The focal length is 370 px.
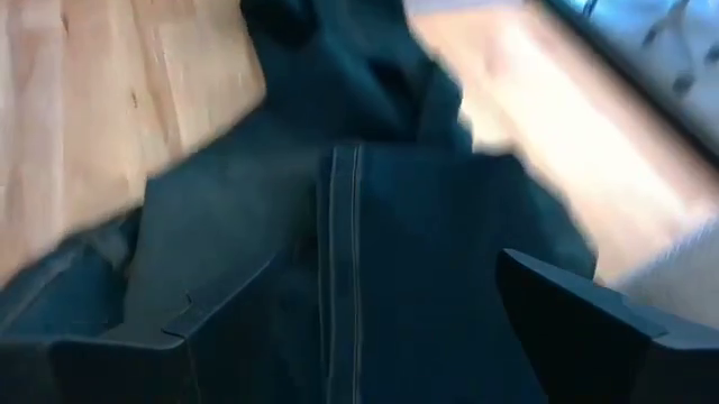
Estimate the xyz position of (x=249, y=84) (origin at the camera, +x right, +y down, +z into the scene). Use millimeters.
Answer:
(-104, -113, 347)

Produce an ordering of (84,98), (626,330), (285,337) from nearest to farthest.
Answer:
(626,330) → (285,337) → (84,98)

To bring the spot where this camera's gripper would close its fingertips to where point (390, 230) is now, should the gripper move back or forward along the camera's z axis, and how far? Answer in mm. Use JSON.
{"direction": "forward", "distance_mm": 88}

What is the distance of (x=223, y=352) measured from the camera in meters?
0.07

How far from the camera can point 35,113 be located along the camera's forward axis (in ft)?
1.01

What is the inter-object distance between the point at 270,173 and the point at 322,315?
4.53 inches

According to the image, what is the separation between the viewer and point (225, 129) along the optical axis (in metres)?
0.32

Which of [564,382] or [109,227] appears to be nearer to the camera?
[564,382]

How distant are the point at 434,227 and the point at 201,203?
0.487ft

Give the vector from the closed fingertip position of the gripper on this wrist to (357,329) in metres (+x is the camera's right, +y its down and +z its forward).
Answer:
(-0.011, 0.046, 0.075)

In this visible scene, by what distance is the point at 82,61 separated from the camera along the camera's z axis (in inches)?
13.50

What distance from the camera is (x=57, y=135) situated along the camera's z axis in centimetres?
30.0

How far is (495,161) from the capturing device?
19.5cm

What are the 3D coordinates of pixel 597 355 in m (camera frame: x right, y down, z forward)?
(0.045, 0.029, 0.068)

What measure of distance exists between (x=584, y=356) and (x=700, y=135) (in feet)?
1.37

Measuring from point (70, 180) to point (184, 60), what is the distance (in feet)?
0.51

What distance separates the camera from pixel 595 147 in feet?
1.15

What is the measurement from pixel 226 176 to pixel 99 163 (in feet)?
0.40

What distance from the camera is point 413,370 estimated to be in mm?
179

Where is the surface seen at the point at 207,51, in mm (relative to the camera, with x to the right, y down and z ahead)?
(-153, -154, 365)

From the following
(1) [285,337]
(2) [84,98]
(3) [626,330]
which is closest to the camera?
(3) [626,330]

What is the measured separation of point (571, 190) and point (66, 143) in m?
0.43

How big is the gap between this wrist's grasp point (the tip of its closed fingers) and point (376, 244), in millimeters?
86

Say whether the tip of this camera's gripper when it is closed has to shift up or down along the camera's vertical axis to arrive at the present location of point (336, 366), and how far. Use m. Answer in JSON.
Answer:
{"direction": "down", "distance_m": 0.062}

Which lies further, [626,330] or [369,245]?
[369,245]

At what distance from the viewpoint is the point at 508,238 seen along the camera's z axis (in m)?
0.18

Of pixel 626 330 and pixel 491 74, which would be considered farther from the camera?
pixel 491 74
